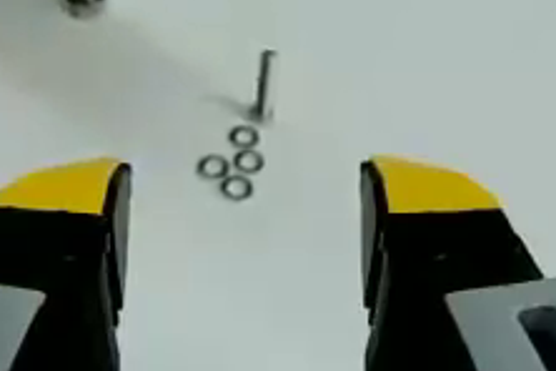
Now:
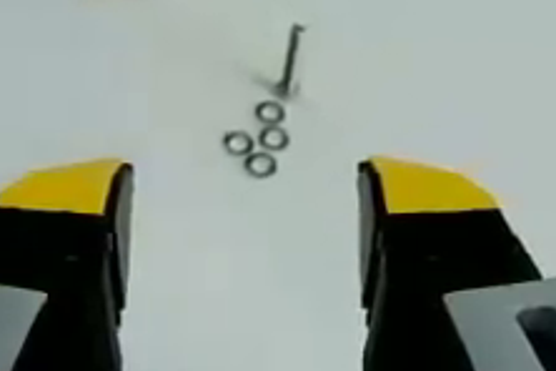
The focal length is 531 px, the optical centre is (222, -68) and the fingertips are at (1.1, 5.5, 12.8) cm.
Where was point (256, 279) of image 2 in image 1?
[238, 297]
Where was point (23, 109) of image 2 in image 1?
[2, 137]
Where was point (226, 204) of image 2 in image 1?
[205, 225]
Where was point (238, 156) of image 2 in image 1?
[213, 179]
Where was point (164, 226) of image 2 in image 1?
[145, 246]
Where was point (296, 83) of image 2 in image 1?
[269, 108]
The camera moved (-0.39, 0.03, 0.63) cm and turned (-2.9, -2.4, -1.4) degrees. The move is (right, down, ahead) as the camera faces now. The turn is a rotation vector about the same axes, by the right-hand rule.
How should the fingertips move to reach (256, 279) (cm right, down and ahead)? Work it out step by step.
In image 1: (238, 297)
Lens distortion: too large to triangulate
Depth: about 22.8 cm
Right of the camera: about 1.7 cm
Down from the camera: about 17.7 cm
Offset = (right, down, depth) - fingertips = (1.7, 17.7, 22.8) - (1.1, 5.5, 12.8) = (0.6, 12.2, 10.0) cm
Would closing now pinch that exact spot? no
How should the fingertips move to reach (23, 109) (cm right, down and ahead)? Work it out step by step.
In image 1: (2, 137)
Lens distortion: too large to triangulate
Depth: about 31.2 cm
Right of the camera: about -12.8 cm
Down from the camera: about 11.4 cm
Offset = (right, down, depth) - fingertips = (-12.8, 11.4, 31.2) - (1.1, 5.5, 12.8) = (-13.9, 5.9, 18.4) cm
Would closing now pinch that exact spot? no
